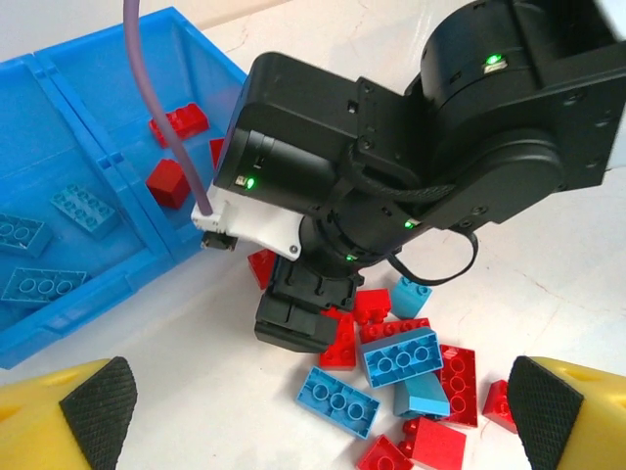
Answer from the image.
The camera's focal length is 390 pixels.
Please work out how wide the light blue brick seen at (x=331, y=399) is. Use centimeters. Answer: 3.2 centimeters
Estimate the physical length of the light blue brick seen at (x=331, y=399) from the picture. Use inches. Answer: around 2.5 inches
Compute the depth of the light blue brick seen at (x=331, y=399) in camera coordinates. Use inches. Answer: Around 12.4 inches.
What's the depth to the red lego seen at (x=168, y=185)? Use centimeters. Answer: 39.7 centimeters, roughly.
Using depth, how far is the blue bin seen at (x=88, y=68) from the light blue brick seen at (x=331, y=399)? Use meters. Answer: The distance is about 0.410 meters.
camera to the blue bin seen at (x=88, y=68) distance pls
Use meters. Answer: 0.402 meters or so.
